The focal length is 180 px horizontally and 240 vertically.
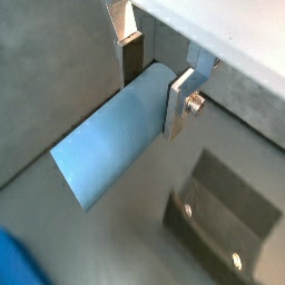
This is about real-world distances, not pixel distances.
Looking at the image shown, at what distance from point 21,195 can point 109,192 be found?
13.9 cm

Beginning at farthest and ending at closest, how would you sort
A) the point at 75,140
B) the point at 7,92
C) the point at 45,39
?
the point at 45,39 > the point at 7,92 > the point at 75,140

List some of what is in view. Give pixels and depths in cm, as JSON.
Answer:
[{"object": "peg", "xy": [111, 145], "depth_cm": 12.3}]

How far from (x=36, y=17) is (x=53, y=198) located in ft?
0.75

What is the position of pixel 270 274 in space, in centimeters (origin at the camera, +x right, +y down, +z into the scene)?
(17.1, 12.8, 22.7)

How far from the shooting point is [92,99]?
1.142 ft

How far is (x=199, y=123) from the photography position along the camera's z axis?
0.35m

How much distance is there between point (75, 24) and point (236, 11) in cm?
33.5

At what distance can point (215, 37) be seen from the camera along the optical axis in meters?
0.07

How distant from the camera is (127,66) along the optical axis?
0.493 feet

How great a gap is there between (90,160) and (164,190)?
0.608ft

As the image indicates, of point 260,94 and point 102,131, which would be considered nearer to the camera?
point 102,131

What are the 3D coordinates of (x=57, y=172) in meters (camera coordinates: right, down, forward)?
(-0.138, 0.036, 0.293)

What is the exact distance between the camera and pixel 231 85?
1.148 ft

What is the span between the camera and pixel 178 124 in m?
0.14

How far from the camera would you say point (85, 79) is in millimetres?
339

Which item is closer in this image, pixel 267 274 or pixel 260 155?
pixel 267 274

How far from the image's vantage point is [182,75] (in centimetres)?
12.0
